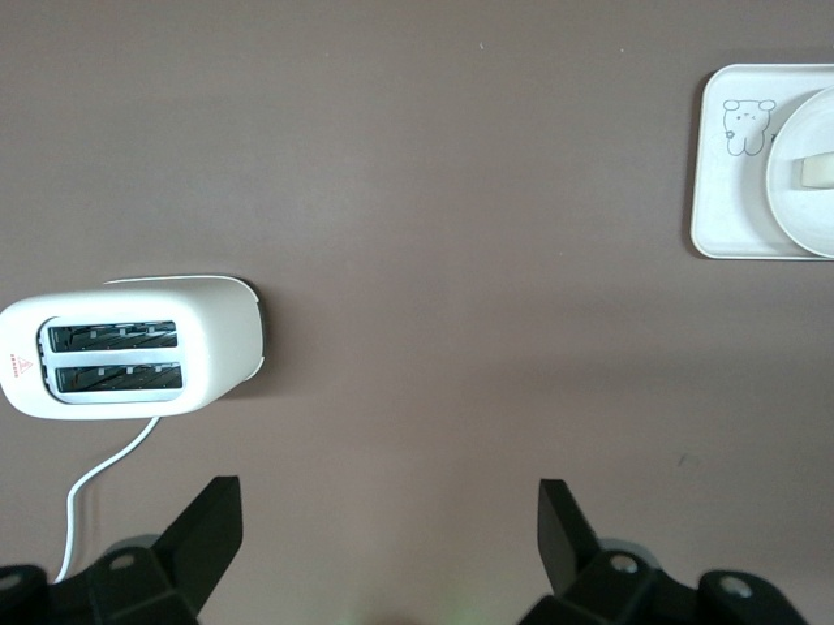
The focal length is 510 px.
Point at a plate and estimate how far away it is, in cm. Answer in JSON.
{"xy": [795, 215], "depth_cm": 60.3}
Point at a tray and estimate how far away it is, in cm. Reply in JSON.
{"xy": [729, 195], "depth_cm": 60.0}
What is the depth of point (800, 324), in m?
0.625
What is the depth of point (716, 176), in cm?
59.7
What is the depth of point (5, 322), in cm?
47.4
